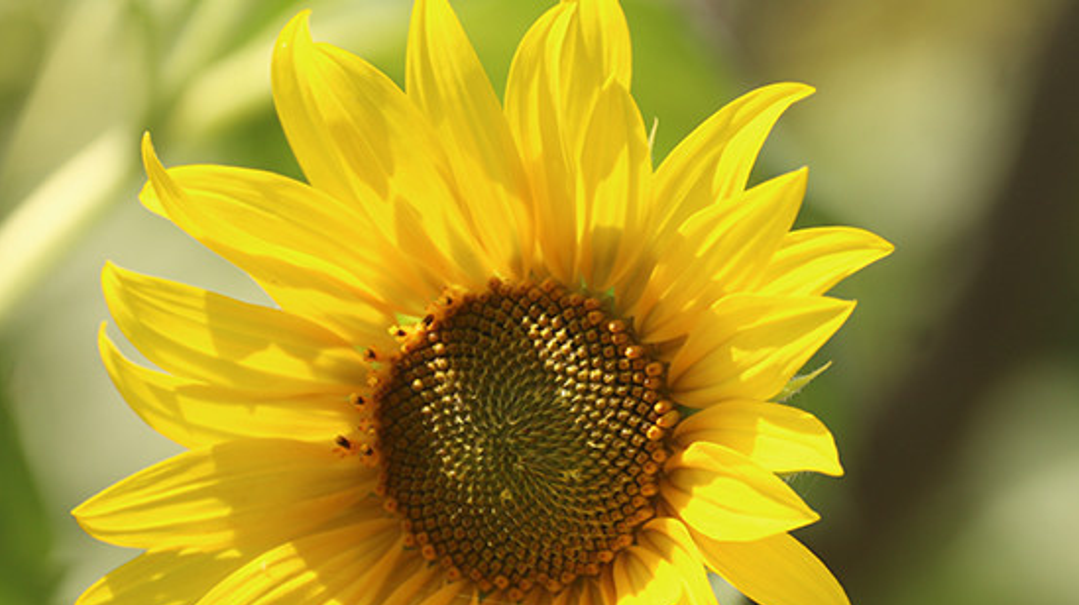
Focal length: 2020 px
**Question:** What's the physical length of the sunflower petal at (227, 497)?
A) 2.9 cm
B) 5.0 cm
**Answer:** B)

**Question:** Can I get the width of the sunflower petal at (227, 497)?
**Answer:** 1.7 cm

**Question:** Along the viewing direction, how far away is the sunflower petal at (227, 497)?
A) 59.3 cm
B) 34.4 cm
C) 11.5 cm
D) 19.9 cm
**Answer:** B)

